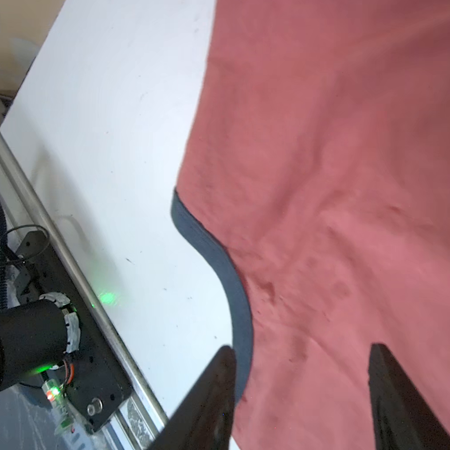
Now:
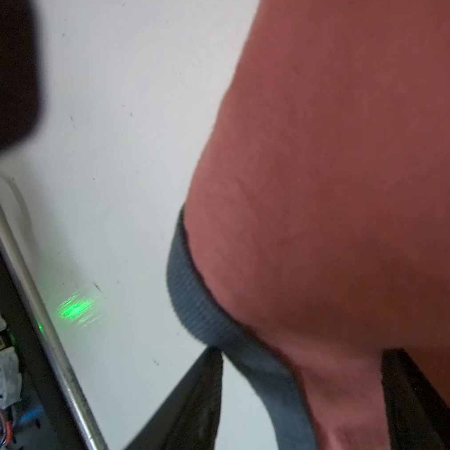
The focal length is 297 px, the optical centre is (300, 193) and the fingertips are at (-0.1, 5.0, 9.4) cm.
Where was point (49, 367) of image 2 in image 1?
[97, 326]
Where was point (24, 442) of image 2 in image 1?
[79, 381]
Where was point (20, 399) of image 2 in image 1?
[78, 348]
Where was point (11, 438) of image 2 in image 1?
[72, 376]
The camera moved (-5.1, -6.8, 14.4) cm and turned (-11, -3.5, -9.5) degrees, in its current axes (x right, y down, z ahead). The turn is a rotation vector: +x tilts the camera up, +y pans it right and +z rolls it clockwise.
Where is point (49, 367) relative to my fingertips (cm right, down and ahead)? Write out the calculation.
Match in image 1: (97, 326)
Lens distortion: small
Without the rotation = (97, 326) rotated by (11, 3.5, 9.5) degrees = (119, 229)
Parallax in y = 229 - 367 = -138 px
Pixels from centre = 229 - 193 = 36 px
Depth = (focal length · move down - pixels from centre · move ahead) / parallax = (297 · (-6.8) - 36 · 14.4) / (-138) = (-2019.6 - 518.4) / (-138) = -2538 / (-138) = 18.4 cm
Right of the camera ≈ -15.6 cm
Down from the camera ≈ 10.1 cm
From the fingertips = (right, down, depth) - fingertips = (-15.6, 10.1, 18.4) - (-0.1, 5.0, 9.4) = (-15.5, 5.1, 9.0) cm
Is that point where the fingertips would close? no
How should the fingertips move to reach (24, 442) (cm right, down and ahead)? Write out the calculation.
Match in image 1: (79, 381)
Lens distortion: small
Without the rotation = (79, 381) rotated by (11, 3.5, 9.5) degrees = (102, 272)
Parallax in y = 272 - 442 = -170 px
Pixels from centre = 272 - 193 = 79 px
Depth = (focal length · move down - pixels from centre · move ahead) / parallax = (297 · (-6.8) - 79 · 14.4) / (-170) = (-2019.6 - 1137.6) / (-170) = -3157.2 / (-170) = 18.6 cm
Right of the camera ≈ -17.3 cm
Down from the camera ≈ 14.6 cm
From the fingertips = (right, down, depth) - fingertips = (-17.3, 14.6, 18.6) - (-0.1, 5.0, 9.4) = (-17.2, 9.6, 9.2) cm
Is that point where the fingertips would close? no
